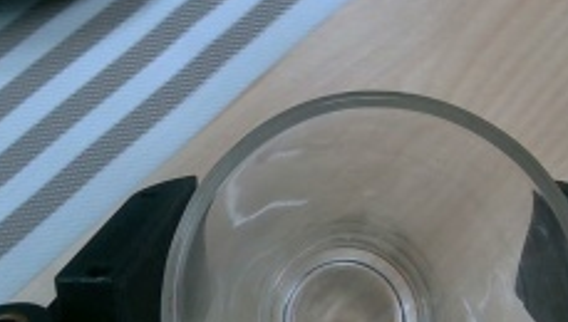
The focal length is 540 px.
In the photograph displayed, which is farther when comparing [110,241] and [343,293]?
[343,293]

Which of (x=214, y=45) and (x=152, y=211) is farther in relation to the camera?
(x=214, y=45)

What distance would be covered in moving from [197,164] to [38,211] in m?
0.063

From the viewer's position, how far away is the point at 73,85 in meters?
0.228

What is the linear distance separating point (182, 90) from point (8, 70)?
0.073 m

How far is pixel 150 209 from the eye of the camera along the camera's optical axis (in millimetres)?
91

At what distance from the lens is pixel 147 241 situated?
8.2 centimetres

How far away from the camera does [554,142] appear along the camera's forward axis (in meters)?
0.211

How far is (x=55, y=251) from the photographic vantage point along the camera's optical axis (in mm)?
207

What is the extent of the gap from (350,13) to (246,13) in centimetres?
4.4

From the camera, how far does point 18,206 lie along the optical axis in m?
0.213

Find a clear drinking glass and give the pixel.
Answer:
(375, 298)

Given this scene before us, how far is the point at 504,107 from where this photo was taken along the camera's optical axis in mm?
216

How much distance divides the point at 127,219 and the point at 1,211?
0.149 meters

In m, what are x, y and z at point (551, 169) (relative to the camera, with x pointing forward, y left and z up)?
(0.207, -0.107, -0.003)

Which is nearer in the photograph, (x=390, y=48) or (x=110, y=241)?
(x=110, y=241)

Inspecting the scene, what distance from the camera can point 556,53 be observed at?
0.223 metres

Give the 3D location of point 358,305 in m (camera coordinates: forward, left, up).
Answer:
(0.170, -0.024, -0.047)
